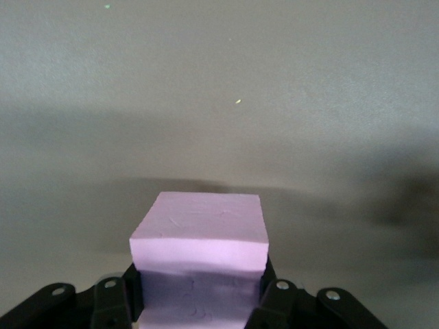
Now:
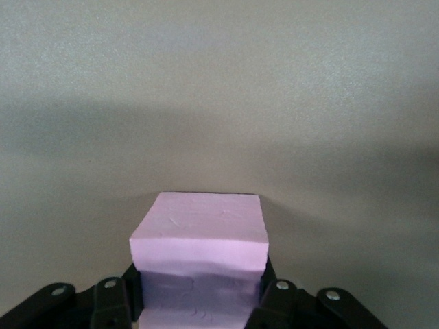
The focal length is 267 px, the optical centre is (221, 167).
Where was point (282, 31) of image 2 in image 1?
[319, 129]
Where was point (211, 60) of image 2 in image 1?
[270, 150]
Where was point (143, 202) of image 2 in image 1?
hidden
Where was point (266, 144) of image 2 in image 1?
[308, 206]
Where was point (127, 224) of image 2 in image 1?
hidden
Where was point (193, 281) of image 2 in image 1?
moved
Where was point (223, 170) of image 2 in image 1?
[277, 225]
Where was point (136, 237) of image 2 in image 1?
moved
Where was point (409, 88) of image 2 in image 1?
[407, 165]
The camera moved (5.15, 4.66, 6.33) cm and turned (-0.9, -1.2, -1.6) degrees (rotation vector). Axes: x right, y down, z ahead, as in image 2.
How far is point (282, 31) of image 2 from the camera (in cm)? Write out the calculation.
Same point in image 1: (319, 129)
Lens distortion: small
With the camera's turn undone = (319, 129) rotated by (0.9, 1.2, 1.6) degrees = (327, 127)
Disparity in y = 127 - 31 = 96 px
Pixels from centre = 127 - 167 = -40 px
Depth = (focal length * move down - pixels from centre * move ahead) / disparity = (267 * 4.66 - (-40) * 6.33) / 96 = (1244.22 - (-253.2)) / 96 = 1497.42 / 96 = 15.6 cm
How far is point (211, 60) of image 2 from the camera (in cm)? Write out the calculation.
Same point in image 1: (270, 150)
Lens distortion: small
With the camera's turn undone = (270, 150) rotated by (0.9, 1.2, 1.6) degrees = (276, 147)
Disparity in y = 147 - 60 = 87 px
Pixels from centre = 147 - 167 = -20 px
Depth = (focal length * move down - pixels from centre * move ahead) / disparity = (267 * 4.66 - (-20) * 6.33) / 87 = (1244.22 - (-126.6)) / 87 = 1370.82 / 87 = 15.8 cm
